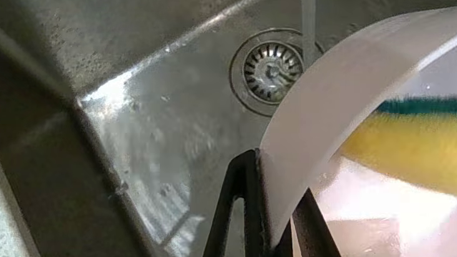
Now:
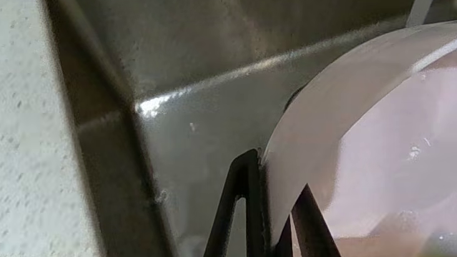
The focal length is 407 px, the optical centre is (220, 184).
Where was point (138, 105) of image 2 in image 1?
[81, 100]
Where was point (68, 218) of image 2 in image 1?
out of view
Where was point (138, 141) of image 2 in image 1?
[87, 136]
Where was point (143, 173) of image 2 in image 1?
[100, 168]
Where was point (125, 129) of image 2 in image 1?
[71, 127]
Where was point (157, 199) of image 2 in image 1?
[118, 191]
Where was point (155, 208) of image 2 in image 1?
[117, 201]
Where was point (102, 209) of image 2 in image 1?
[34, 215]
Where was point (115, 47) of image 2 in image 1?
[35, 46]
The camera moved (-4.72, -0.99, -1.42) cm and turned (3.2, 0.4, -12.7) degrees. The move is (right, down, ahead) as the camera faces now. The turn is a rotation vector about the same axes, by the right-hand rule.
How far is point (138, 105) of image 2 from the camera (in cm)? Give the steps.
Same point in image 1: (81, 100)
Lens distortion: small
With the camera's turn undone = (81, 100) rotated by (-3.2, -0.4, 12.7) degrees = (99, 95)
Shift in x = 99 - 138 = -39 px
Pixels from centre = 99 - 220 = -121 px
Depth = (focal length * move right - pixels from centre * move ahead) / shift = (407 * (-4.72) - (-121) * (-1.42)) / (-39) = (-1921.04 - 171.82) / (-39) = -2092.86 / (-39) = 53.7 cm
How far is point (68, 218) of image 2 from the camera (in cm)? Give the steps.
Same point in image 1: out of view, so can't triangulate
Depth by eye ≈ 25.3 cm
